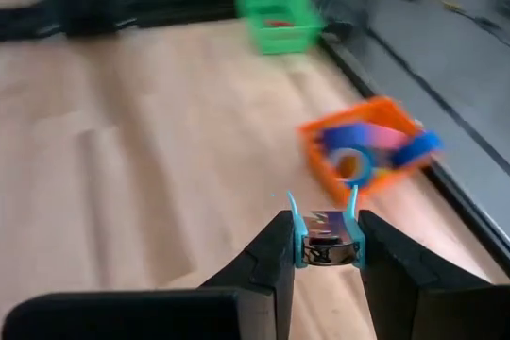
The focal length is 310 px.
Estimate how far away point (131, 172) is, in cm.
36.3
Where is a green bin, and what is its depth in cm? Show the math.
Location: (290, 39)
Edges: (247, 26), (322, 26)
Size in pixels = 322 - 247 = 75 px
Real size ≈ 13.3 cm
Distance from the camera = focal length × real size / size in pixels = 310 × 13.3 / 75 = 55.0 cm
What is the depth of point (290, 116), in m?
0.46
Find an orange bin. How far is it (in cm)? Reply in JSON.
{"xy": [379, 111], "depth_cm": 43.1}
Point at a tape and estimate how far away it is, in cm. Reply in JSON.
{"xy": [353, 161], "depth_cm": 36.7}
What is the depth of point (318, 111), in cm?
47.3
